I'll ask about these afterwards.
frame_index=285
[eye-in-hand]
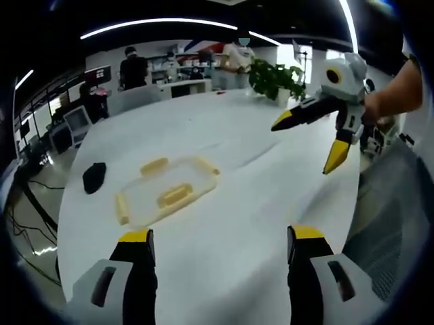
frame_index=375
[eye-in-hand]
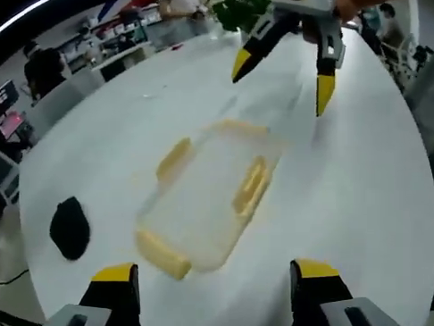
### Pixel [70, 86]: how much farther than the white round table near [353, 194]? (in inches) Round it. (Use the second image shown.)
21

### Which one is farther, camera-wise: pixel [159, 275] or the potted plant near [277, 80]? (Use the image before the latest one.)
potted plant near [277, 80]

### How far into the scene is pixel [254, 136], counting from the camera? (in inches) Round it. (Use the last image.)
10

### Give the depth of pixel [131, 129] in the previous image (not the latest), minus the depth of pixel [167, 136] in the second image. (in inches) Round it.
9

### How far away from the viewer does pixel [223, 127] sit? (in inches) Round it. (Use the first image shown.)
19

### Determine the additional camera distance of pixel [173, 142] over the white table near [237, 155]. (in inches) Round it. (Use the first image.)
2

